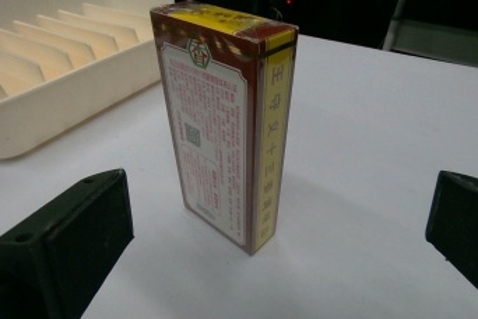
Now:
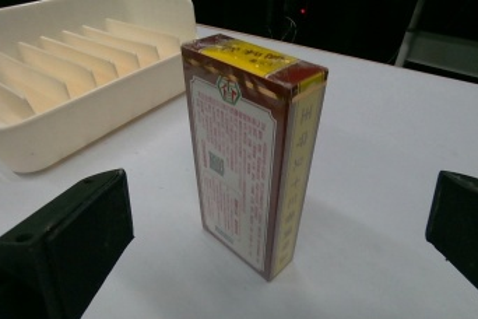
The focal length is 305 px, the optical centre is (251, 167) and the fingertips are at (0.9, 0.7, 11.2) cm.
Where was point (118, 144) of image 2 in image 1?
[98, 129]
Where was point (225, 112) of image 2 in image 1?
[197, 78]
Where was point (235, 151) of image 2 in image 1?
[209, 119]
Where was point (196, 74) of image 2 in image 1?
[167, 41]
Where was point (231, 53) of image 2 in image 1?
[200, 15]
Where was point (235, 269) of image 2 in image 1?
[217, 245]
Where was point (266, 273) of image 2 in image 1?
[248, 247]
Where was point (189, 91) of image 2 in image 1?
[161, 60]
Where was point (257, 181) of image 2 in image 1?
[233, 148]
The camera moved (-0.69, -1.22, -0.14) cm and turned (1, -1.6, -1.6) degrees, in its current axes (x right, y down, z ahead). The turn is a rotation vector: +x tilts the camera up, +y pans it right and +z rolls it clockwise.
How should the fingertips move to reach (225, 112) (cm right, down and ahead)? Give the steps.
Same point in image 1: (197, 78)
Lens distortion: small
Corrected for the turn = (197, 78) rotated by (-1, 1.6, 1.6) degrees = (208, 83)
Disparity in y = 83 − 112 = -29 px
Pixels from centre = 83 − 167 = -84 px
Depth = (focal length × move down − pixels from centre × move ahead) / disparity = (305 × (-1.22) − (-84) × (-0.14)) / (-29) = (-372.1 − 11.76) / (-29) = -383.86 / (-29) = 13.2 cm
Right of the camera = (x − centre x) × depth / focal length = (225 − 251) × 13.2 / 305 = -1.1 cm
Down from the camera = (y − centre y) × depth / focal length = (112 − 167) × 13.2 / 305 = -2.4 cm
From the fingertips = (right, down, depth) − fingertips = (-1.1, -2.4, 13.2) − (0.9, 0.7, 11.2) = (-2.0, -3.1, 2.0) cm
Between the fingers? no
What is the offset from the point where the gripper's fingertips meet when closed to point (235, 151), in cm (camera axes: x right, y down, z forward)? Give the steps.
Same point in image 1: (209, 119)
Lens distortion: small
Corrected for the turn = (209, 119) rotated by (-1, 1.6, 1.6) degrees = (219, 124)
Disparity in y = 124 − 151 = -27 px
Pixels from centre = 124 − 167 = -43 px
Depth = (focal length × move down − pixels from centre × move ahead) / disparity = (305 × (-1.22) − (-43) × (-0.14)) / (-27) = (-372.1 − 6.02) / (-27) = -378.12 / (-27) = 14.0 cm
Right of the camera = (x − centre x) × depth / focal length = (235 − 251) × 14.0 / 305 = -0.7 cm
Down from the camera = (y − centre y) × depth / focal length = (151 − 167) × 14.0 / 305 = -0.7 cm
From the fingertips = (right, down, depth) − fingertips = (-0.7, -0.7, 14.0) − (0.9, 0.7, 11.2) = (-1.6, -1.4, 2.8) cm
Between the fingers? no
